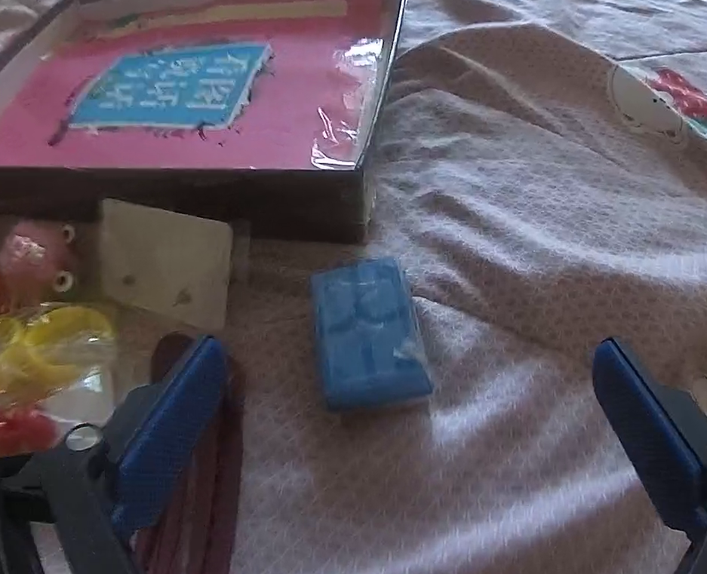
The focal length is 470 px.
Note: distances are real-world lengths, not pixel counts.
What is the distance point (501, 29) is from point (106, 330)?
24.7cm

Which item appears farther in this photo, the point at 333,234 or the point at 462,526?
the point at 333,234

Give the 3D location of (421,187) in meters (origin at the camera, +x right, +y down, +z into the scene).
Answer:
(0.029, -0.043, 0.194)

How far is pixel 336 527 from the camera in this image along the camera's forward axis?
4.80 inches

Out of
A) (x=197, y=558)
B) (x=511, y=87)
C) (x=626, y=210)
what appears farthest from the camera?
(x=511, y=87)

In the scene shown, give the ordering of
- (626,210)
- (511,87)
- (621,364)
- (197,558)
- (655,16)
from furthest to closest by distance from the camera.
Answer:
(655,16) > (511,87) > (626,210) > (197,558) > (621,364)

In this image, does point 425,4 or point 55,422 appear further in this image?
point 425,4

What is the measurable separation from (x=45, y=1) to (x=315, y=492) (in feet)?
1.778

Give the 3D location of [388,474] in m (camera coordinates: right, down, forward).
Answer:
(0.009, 0.056, 0.129)

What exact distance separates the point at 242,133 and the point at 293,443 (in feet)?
0.503

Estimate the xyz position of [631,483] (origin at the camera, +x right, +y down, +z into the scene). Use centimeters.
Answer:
(7.8, 6.2, 11.0)

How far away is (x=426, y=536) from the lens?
117 millimetres

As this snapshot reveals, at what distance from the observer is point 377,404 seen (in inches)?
5.10

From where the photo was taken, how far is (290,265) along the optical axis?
0.570ft

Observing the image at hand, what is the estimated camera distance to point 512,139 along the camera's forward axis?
0.661 ft

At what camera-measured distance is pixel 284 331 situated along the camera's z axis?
0.159 metres

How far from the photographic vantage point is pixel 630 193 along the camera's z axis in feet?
0.587

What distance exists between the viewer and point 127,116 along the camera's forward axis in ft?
0.764

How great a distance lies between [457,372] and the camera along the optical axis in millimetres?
144

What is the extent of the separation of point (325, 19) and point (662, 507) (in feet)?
1.059

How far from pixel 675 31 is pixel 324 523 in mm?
390

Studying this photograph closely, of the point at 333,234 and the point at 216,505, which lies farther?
the point at 333,234
